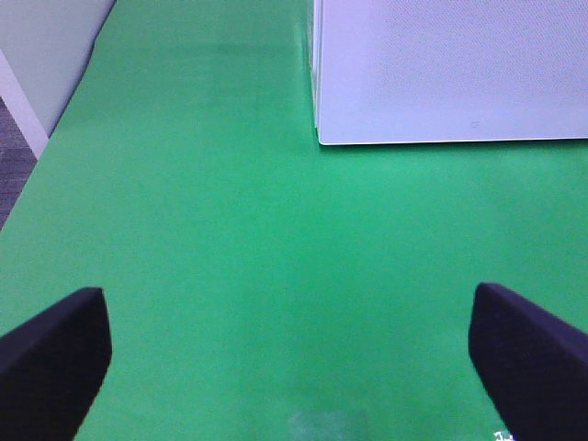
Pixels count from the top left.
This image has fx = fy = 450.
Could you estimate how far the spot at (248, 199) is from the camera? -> About 48.2 cm
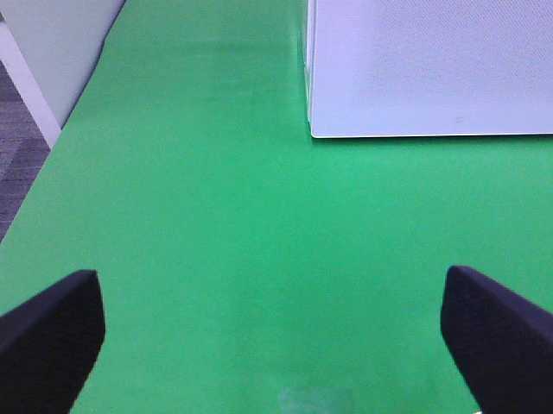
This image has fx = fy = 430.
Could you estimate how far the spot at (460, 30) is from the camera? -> About 42.2 cm
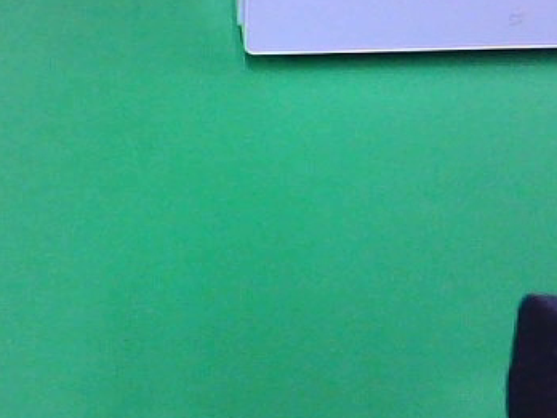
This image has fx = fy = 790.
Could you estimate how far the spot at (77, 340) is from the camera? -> About 39.2 cm
